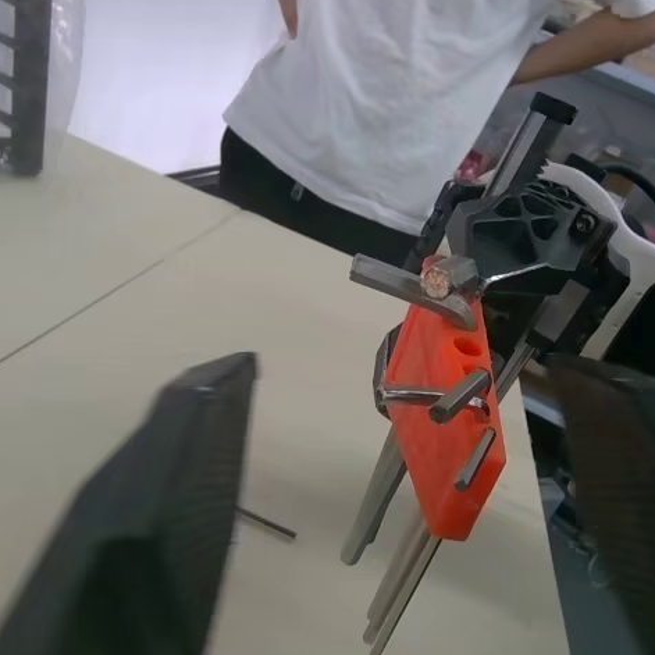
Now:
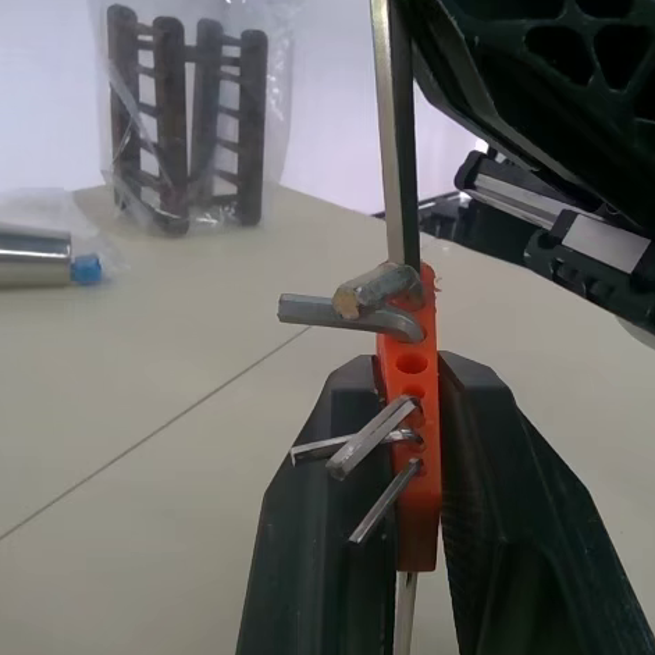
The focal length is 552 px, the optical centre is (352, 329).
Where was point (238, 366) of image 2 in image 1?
[13, 342]
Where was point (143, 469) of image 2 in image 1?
out of view
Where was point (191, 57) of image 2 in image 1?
out of view
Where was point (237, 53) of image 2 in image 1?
out of view
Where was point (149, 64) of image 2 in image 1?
out of view
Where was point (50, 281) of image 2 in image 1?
out of view
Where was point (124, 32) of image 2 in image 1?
out of view
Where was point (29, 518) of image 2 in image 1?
out of view
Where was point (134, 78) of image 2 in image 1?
out of view
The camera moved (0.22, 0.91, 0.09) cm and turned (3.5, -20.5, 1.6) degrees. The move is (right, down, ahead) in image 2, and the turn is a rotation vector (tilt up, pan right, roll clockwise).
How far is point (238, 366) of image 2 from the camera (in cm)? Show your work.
In image 1: (13, 342)
Lens distortion: small
Without the rotation = (13, 342) rotated by (-3.5, 20.5, -1.6) degrees = (244, 378)
Parallax in y = 378 - 366 = 12 px
Pixels from centre = 378 - 329 = 49 px
Depth = (focal length · move down - pixels from centre · move ahead) / parallax = (552 · 0.91 - 49 · 0.09) / 12 = (502.32 - 4.41) / 12 = 497.91 / 12 = 41.5 cm
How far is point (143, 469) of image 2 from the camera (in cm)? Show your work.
In image 1: out of view, so can't triangulate
Estimated depth ≈ 31.6 cm
